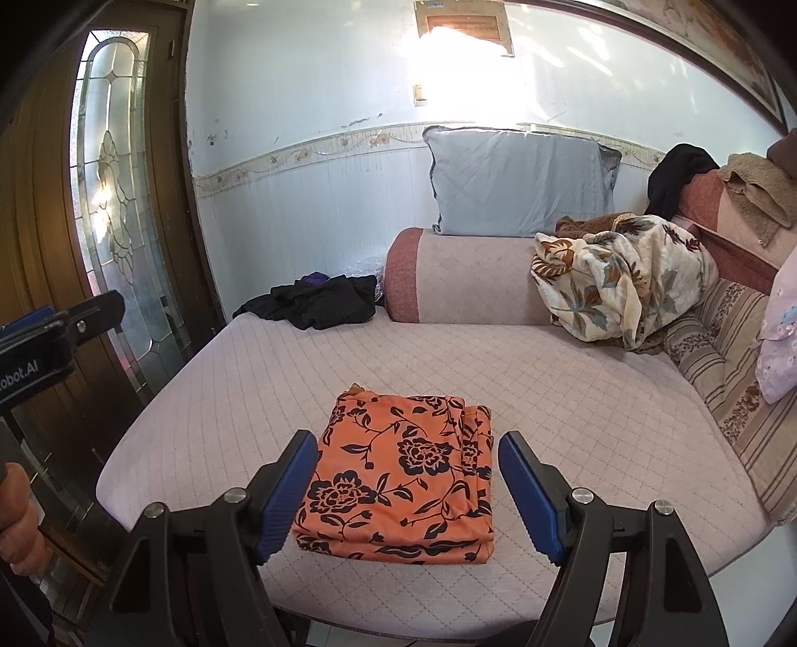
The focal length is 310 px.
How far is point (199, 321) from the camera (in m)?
1.104
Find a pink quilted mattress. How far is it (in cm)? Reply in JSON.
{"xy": [573, 398], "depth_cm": 50.7}
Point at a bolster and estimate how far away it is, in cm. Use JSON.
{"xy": [464, 276], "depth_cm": 79.7}
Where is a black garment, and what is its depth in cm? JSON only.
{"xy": [319, 301], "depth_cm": 80.1}
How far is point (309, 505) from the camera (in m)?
0.306
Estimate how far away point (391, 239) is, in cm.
105.2
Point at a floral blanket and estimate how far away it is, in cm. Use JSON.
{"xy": [623, 279], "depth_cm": 53.9}
